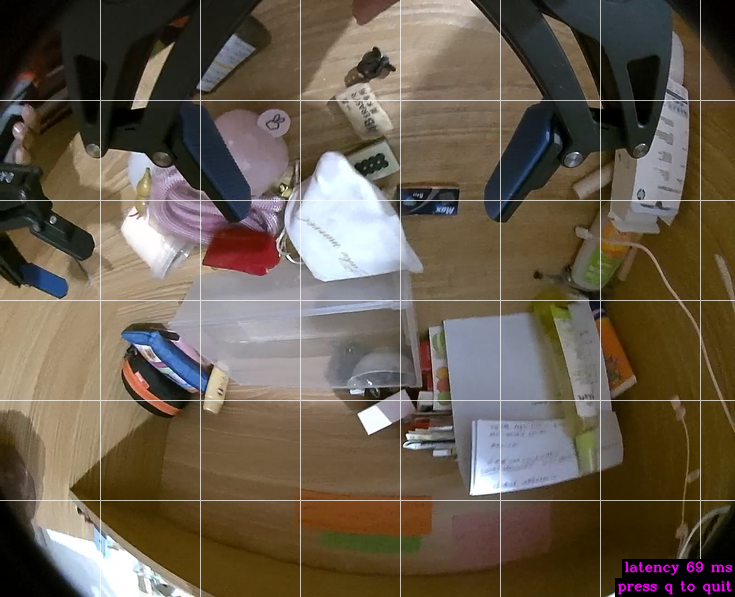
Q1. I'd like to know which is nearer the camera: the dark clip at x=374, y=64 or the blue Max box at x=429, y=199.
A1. The dark clip.

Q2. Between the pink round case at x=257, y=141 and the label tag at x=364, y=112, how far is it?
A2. 6.9cm.

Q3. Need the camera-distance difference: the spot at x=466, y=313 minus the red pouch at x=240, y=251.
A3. 11.9cm.

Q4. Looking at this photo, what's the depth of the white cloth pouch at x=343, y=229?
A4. 17.6cm.

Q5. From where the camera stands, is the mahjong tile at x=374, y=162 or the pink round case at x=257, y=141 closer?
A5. The pink round case.

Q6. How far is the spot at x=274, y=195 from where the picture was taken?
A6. 18.1cm.

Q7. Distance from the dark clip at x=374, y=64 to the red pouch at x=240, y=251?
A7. 16.2cm.

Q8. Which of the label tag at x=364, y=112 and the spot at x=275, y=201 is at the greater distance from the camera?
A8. The spot at x=275, y=201.

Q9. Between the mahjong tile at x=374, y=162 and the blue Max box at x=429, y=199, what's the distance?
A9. 5.4cm.

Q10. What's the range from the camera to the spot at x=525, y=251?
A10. 24.4cm.

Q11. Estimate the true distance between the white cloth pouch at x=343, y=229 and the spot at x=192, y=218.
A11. 11.5cm.

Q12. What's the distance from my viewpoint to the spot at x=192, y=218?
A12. 17.4cm.

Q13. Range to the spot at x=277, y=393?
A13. 46.0cm.

